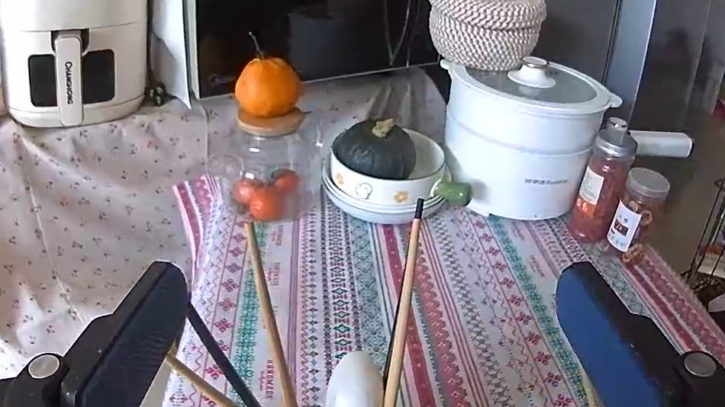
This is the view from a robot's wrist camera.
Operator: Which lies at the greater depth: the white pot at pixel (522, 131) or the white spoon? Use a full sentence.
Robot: Given the white pot at pixel (522, 131) and the white spoon, the farther one from the lens is the white pot.
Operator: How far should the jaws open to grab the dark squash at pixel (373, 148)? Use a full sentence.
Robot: Side to side, the width of the dark squash at pixel (373, 148) is about 105mm.
